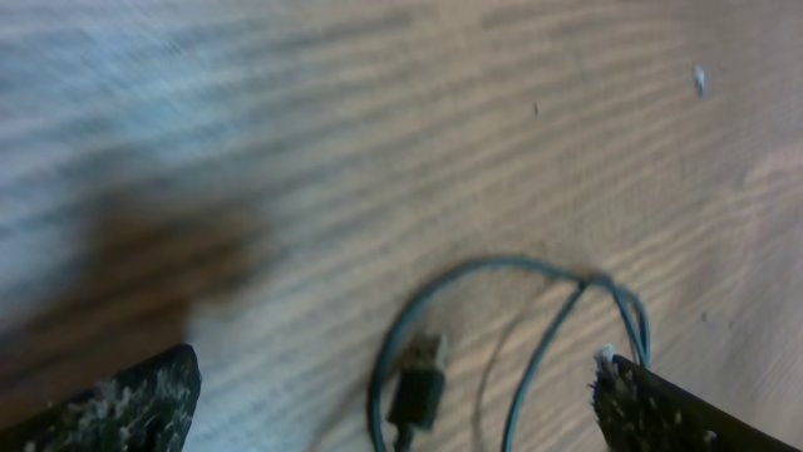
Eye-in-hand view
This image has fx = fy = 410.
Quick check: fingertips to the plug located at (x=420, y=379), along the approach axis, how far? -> Approximately 0.9 in.
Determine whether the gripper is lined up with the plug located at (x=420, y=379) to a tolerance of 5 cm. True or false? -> True
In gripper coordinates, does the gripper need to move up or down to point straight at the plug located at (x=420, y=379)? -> Down.
